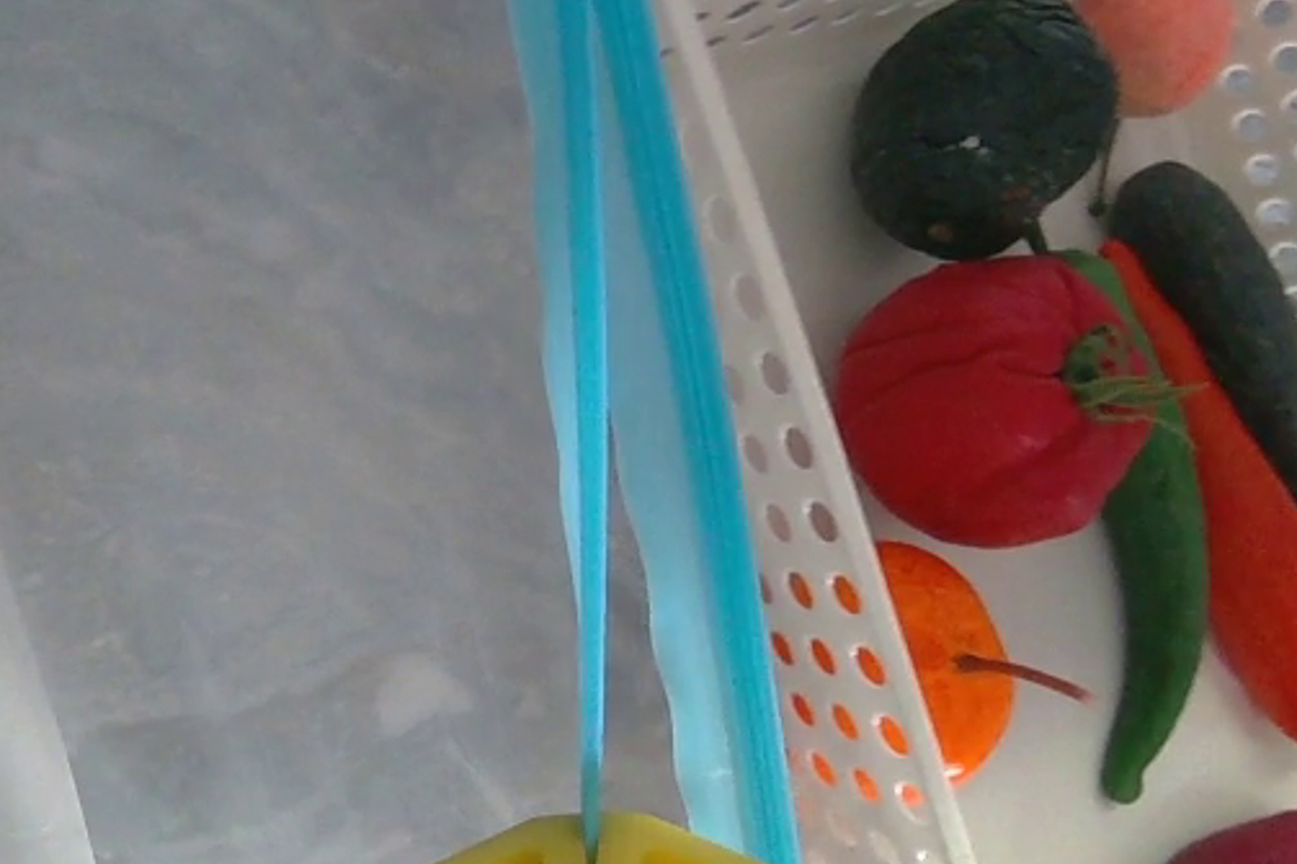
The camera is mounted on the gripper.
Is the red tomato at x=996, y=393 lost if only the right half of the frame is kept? no
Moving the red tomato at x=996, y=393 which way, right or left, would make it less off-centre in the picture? left
